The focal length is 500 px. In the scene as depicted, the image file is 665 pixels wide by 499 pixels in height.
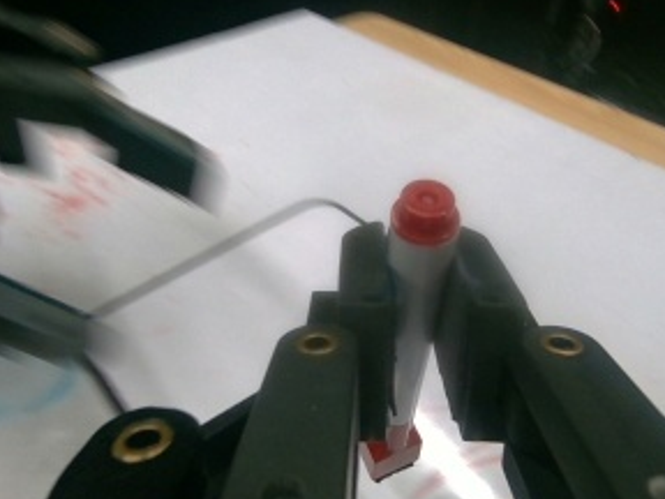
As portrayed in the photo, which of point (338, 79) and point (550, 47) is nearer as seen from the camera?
point (338, 79)

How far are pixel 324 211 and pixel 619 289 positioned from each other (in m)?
0.171

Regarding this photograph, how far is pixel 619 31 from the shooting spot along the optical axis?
1.585 meters

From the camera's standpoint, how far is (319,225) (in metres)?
0.295

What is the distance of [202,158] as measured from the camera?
172 mm

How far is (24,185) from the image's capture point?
0.334 metres

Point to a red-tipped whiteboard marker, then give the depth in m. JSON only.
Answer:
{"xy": [416, 278], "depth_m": 0.089}

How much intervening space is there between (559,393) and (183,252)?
25.2cm

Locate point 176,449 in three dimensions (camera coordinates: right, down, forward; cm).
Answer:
(-1.7, 2.3, 5.8)

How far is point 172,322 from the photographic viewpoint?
0.246 meters

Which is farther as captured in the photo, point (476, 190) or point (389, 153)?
point (389, 153)

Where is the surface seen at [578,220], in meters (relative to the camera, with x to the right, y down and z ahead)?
(0.152, -0.018, 0.299)

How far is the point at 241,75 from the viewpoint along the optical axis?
446mm

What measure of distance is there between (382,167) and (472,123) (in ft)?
0.310

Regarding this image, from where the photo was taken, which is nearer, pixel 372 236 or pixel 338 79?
pixel 372 236

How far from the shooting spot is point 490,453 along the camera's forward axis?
0.192 m

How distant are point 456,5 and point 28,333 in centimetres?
175.8

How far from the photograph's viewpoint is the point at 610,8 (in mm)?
1594
